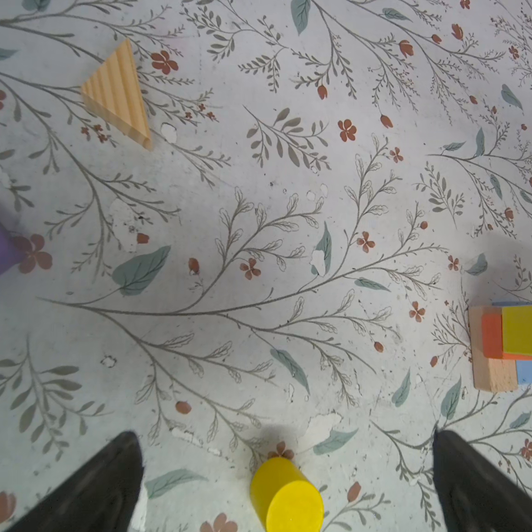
**Question:** Dragging a cursor across the photo from the right edge to the left edge, which would it pass first, the yellow cylinder at pixel x=287, y=500 or the bare tan wooden block at pixel x=109, y=90?
**Answer:** the yellow cylinder

**Question:** If the yellow cylinder at pixel x=287, y=500 is towed to the left on screen, is it being pulled toward the bare tan wooden block at pixel x=109, y=90?
**Answer:** yes

